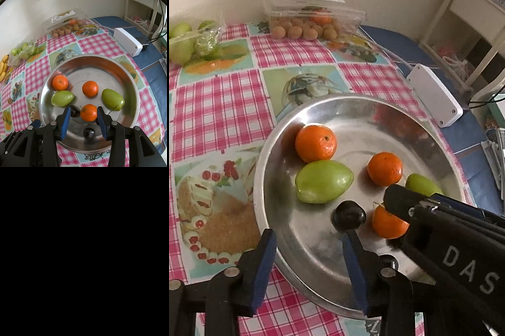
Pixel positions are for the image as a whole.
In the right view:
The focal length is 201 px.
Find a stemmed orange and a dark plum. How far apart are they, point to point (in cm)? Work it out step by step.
Stemmed orange: at (389, 223), depth: about 16.1 cm
Dark plum: at (349, 215), depth: about 16.8 cm
Difference across the image: about 3.6 cm
Depth difference = 16.8 - 16.1 = 0.7 cm
Straight-line distance = sqrt(difference across the image^2 + depth difference^2) = sqrt(3.6^2 + 0.7^2) = 3.7 cm
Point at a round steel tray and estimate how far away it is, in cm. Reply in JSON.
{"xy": [369, 115], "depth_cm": 22.4}
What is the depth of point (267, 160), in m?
0.165
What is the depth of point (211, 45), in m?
0.227
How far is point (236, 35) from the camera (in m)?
0.287
